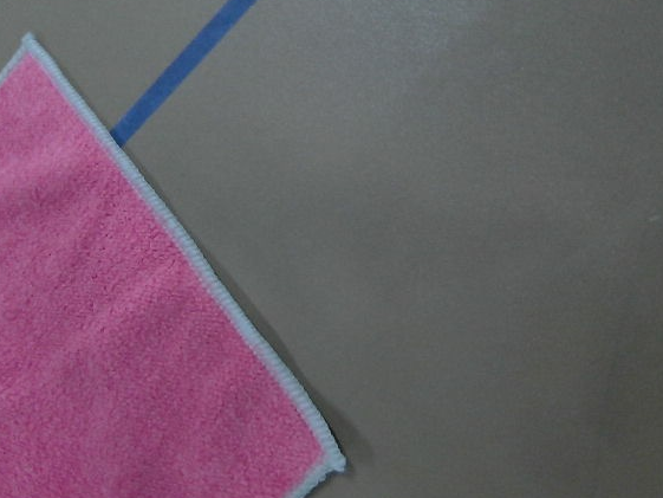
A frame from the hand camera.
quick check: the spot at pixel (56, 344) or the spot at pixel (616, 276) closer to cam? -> The spot at pixel (616, 276).
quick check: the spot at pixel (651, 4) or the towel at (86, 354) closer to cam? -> The spot at pixel (651, 4).
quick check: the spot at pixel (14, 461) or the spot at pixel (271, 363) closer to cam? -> The spot at pixel (271, 363).
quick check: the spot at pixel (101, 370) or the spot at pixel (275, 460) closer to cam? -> The spot at pixel (275, 460).
